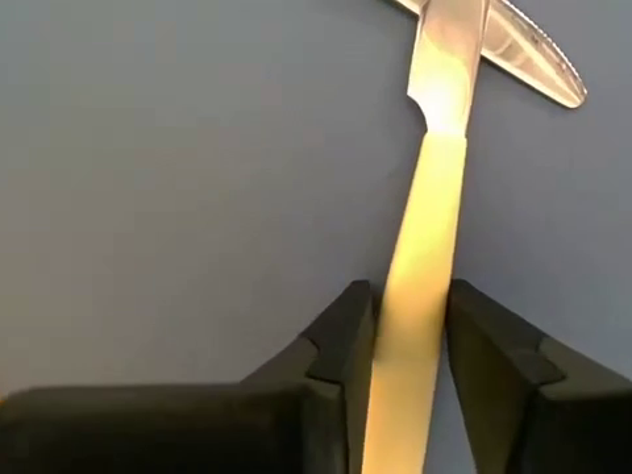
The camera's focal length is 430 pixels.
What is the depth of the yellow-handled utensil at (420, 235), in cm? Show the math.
Actual size ≈ 1.3 cm
Opposite edges: (399, 233), (454, 240)
Apparent size = sqrt((454 - 399)^2 + (240 - 233)^2) = 55 px
Depth = focal length * actual size / apparent size = 430 * 1.3 / 55 = 10.2 cm
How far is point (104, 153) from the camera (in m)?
0.105
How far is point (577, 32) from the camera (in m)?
0.102
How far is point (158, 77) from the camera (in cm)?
10.4
